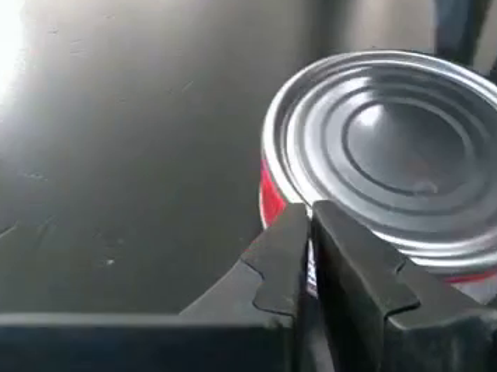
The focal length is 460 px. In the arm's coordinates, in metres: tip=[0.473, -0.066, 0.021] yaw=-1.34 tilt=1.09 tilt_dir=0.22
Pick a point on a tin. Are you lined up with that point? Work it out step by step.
Tin: pixel (415, 164)
Where the gripper would land if it went straight down: (308, 280)
Offset right in the picture ≈ 0.027 m
Offset up in the picture ≈ 0.018 m
Picture right, in the arm's axes = (cos(yaw), sin(yaw)) = (cos(-1.34), sin(-1.34)) = (0.229, -0.973)
Picture up, in the arm's axes = (-sin(yaw), cos(yaw)) = (0.973, 0.229)
Move = offset right × picture right + offset up × picture up = 0.027 × (0.229, -0.973) + 0.018 × (0.973, 0.229) = (0.024, -0.022) m
Target = tip + move = (0.473, -0.066) + (0.024, -0.022) = (0.497, -0.088) m
Distance to move = √(0.024² + (-0.022)²) = 0.033 m
Lined up (within 0.02 m)? 0.033 ≥ 0.02, so no
